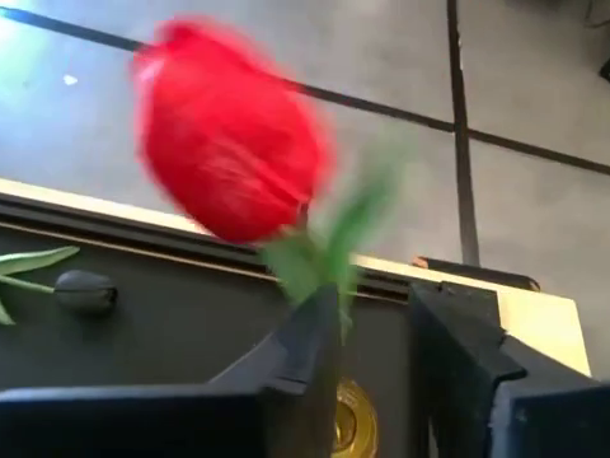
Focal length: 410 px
Say the depth of the dark tulip at (84, 288). Answer in metres. Reply in plain English.
Answer:
The dark tulip at (84, 288) sits about 0.319 meters away.
Say the depth of the leaf at (4, 265). Answer in metres. Reply in plain English.
Answer:
The leaf at (4, 265) sits about 0.333 meters away.
to reach the leaf at (4, 265) do the jaws go right? Return a boolean.
Answer:
false
Which way is the dark tulip at (84, 288) from the gripper, left or right? Reply in plain English.
Answer:
Going by the photo, left.
